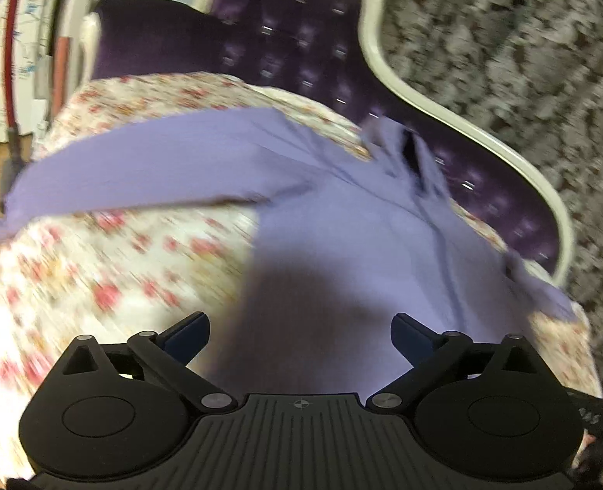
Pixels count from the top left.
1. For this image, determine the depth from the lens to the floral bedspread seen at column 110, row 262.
0.176 metres
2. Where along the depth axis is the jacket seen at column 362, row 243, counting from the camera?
0.251 metres
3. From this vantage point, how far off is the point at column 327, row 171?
0.304 metres
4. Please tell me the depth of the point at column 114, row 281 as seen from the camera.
0.169 metres
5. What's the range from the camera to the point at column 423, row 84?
0.576 metres
